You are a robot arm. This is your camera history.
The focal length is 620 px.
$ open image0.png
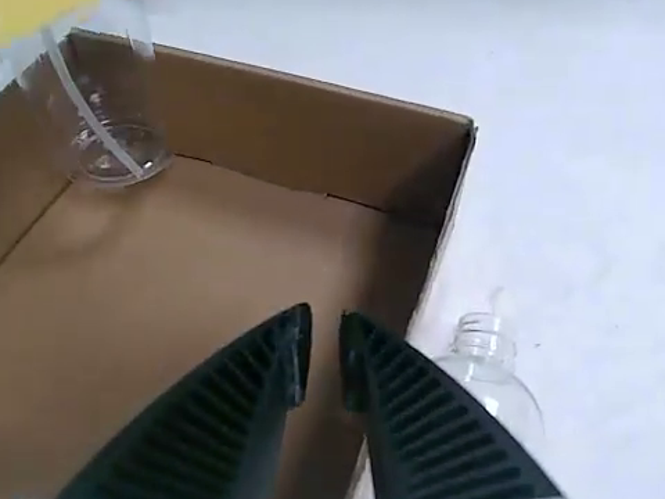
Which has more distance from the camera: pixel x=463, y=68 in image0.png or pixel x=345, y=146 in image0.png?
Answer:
Pixel x=463, y=68 in image0.png is deeper.
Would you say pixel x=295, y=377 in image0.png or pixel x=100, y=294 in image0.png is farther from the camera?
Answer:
Pixel x=100, y=294 in image0.png is farther.
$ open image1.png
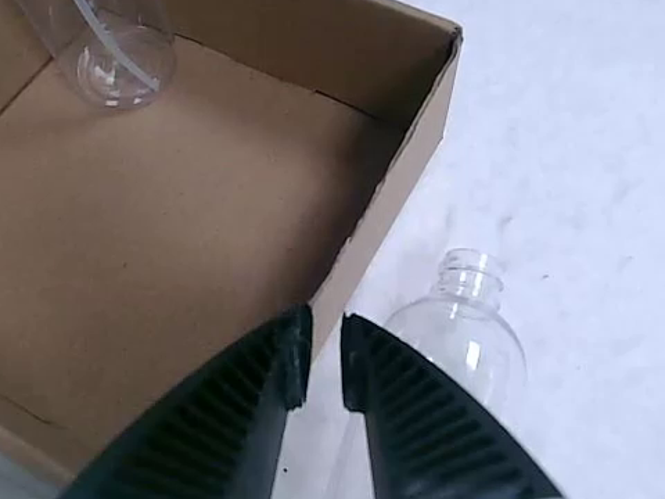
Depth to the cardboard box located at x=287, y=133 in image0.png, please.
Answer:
Looks like 24.9 cm.
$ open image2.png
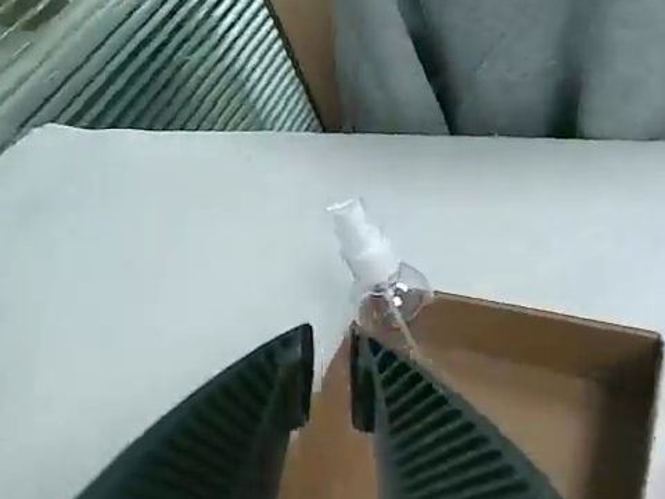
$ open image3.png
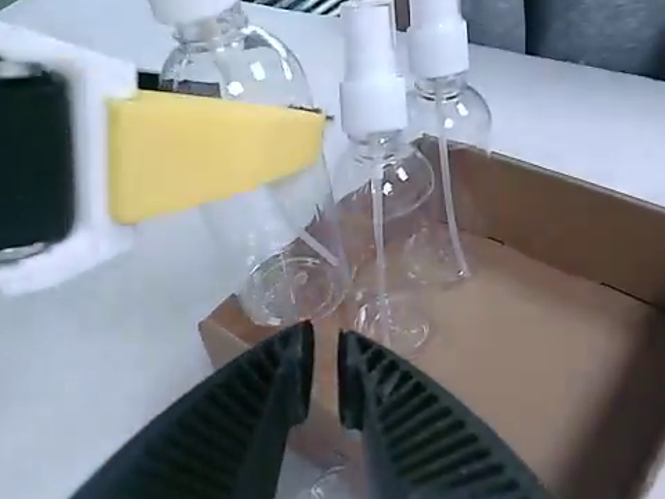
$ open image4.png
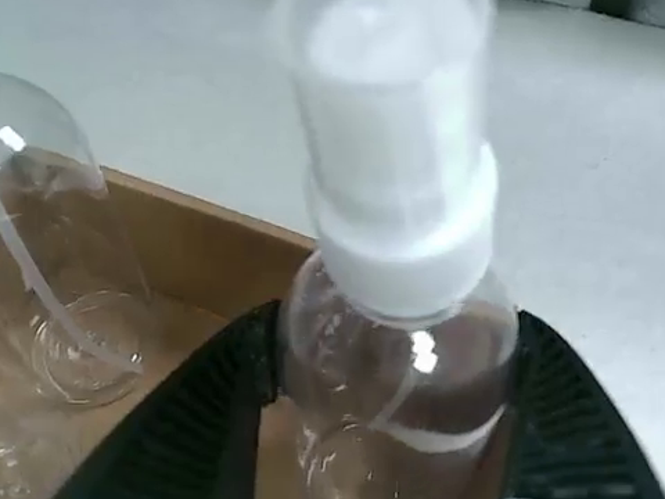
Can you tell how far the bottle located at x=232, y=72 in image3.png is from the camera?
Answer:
16.6 cm from the camera.
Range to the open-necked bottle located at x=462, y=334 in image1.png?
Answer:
20.9 cm.
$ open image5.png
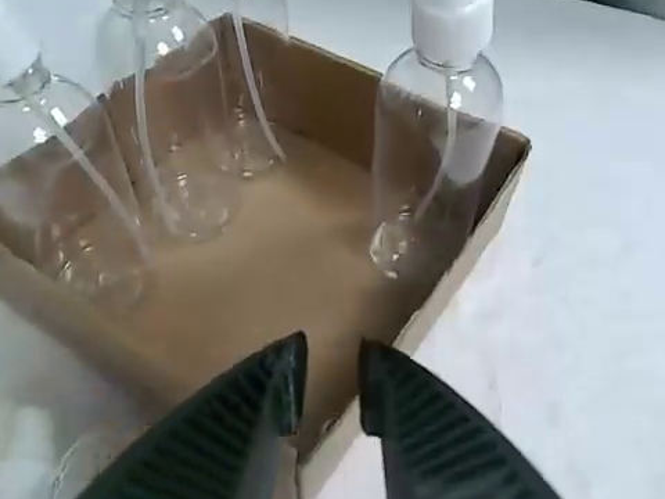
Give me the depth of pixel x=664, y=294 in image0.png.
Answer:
About 24.3 cm from the camera.
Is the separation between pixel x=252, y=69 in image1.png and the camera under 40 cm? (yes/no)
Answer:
Yes
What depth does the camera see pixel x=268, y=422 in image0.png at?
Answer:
Approximately 10.6 cm.
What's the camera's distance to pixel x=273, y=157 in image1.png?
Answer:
It's roughly 24.6 cm from the lens.
